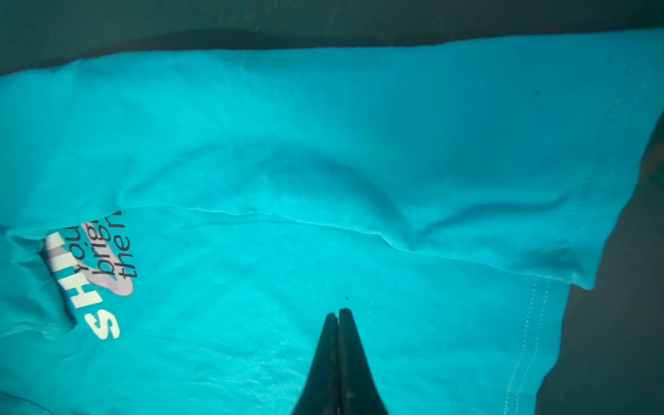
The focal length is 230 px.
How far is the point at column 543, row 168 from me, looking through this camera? 4.5 in or so.
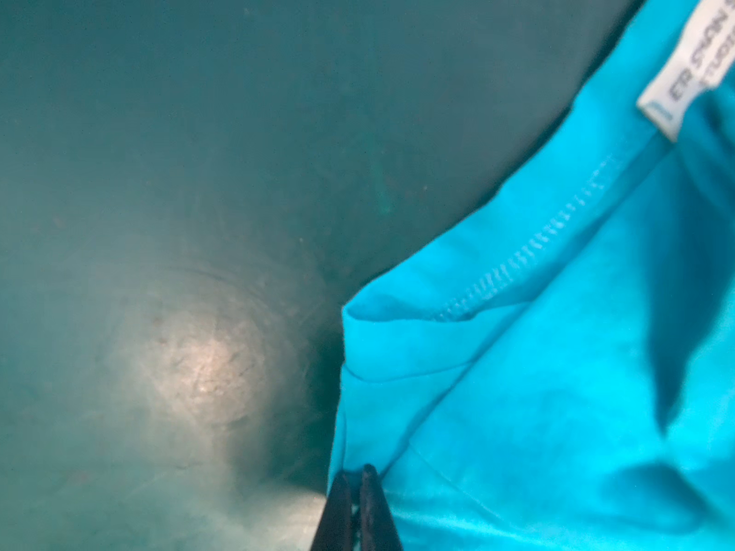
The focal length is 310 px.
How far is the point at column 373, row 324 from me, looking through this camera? 3.3 in or so.
